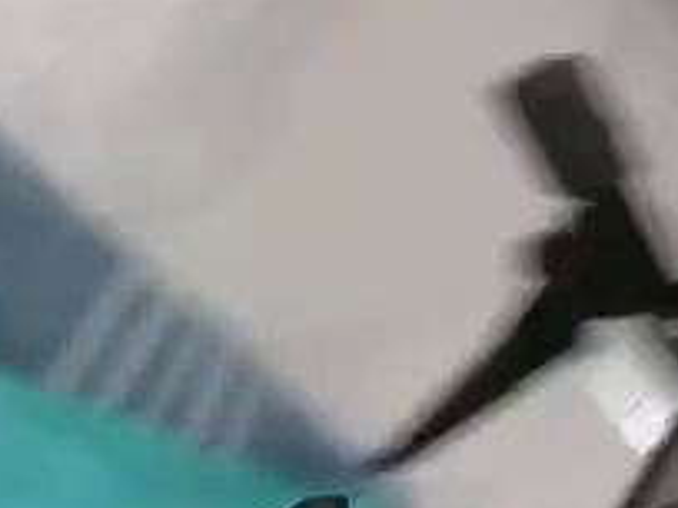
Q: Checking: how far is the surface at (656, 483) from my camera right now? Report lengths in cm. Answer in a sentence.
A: I'd estimate 56.4 cm.
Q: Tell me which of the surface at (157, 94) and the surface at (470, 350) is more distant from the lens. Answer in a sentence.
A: The surface at (470, 350) lies farther out.
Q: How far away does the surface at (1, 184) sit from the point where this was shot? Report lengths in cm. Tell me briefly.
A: Estimated at 32.1 cm.
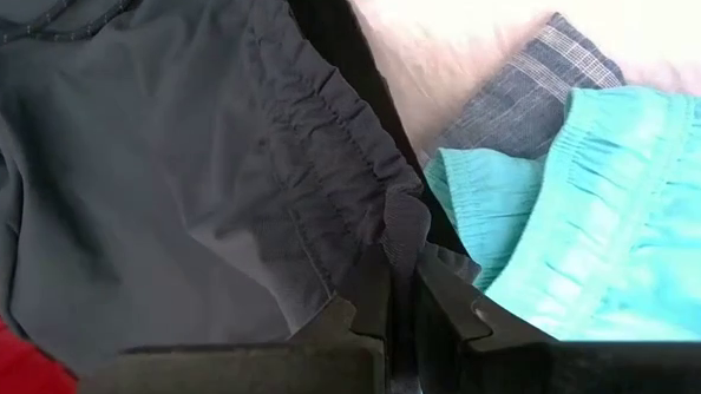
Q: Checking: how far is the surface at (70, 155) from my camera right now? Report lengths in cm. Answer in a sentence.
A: I'd estimate 29.6 cm.
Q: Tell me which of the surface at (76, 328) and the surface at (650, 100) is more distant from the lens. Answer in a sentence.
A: The surface at (76, 328) lies farther out.
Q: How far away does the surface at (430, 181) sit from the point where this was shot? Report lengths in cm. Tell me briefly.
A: Estimated at 20.0 cm.
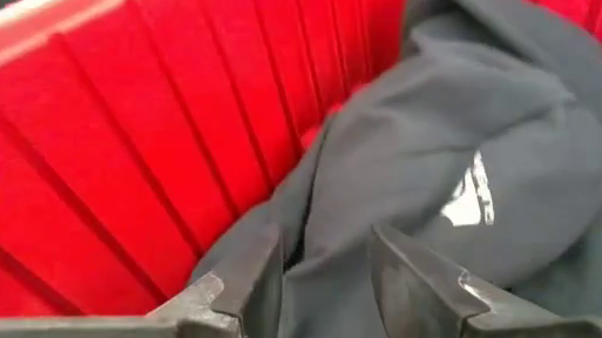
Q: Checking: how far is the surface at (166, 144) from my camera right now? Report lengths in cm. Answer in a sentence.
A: I'd estimate 18.4 cm.
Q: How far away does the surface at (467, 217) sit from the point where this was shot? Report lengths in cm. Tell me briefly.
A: Estimated at 15.6 cm.
